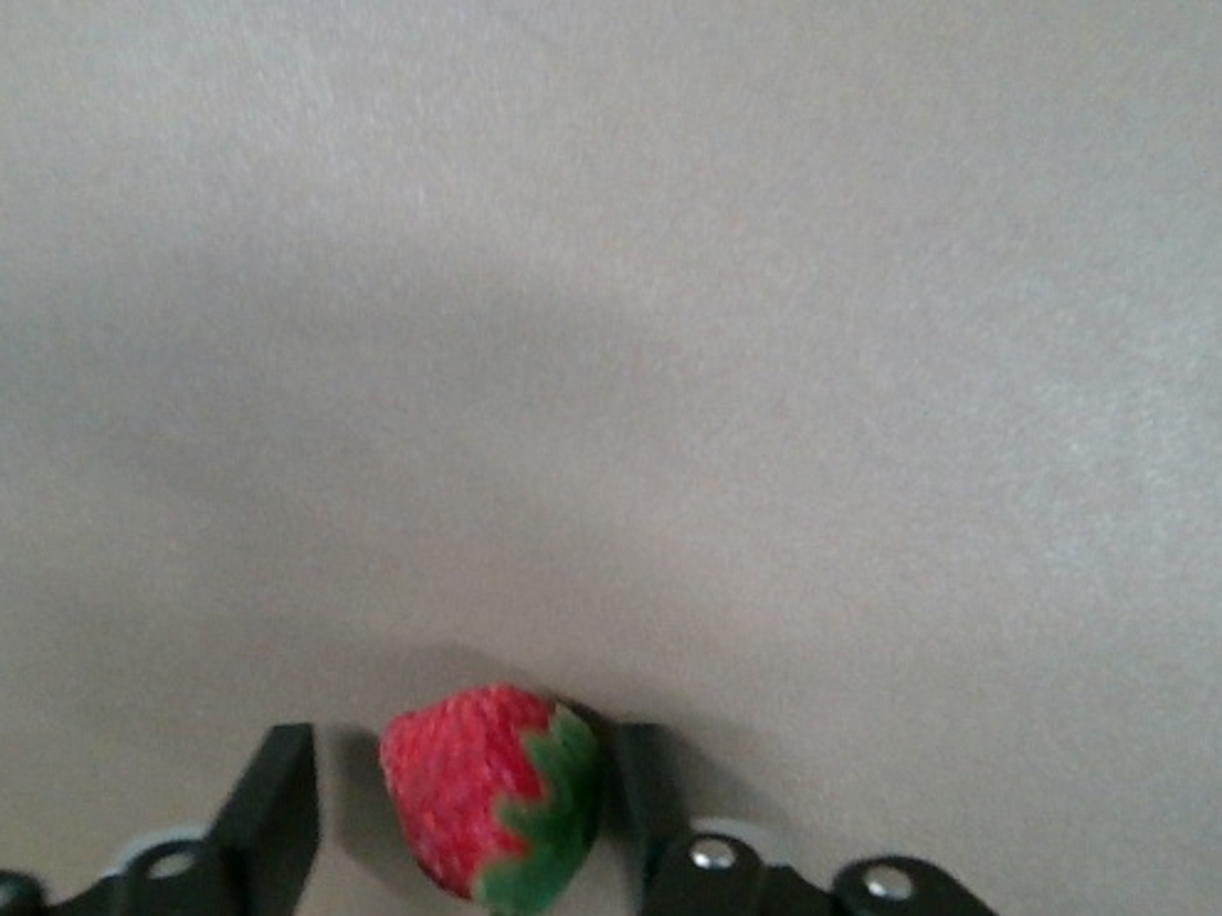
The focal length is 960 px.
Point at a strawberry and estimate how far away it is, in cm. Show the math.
Pixel: (475, 801)
Opposite edges: (469, 691), (549, 906)
Size in pixels = sqrt((549 - 469)**2 + (906 - 691)**2) = 229 px
Real size ~ 3.1 cm
Distance from the camera = focal length * real size / size in pixels = 960 * 3.1 / 229 = 13.0 cm
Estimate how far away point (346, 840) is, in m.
0.158
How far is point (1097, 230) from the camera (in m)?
0.135
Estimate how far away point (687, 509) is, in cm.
14.6
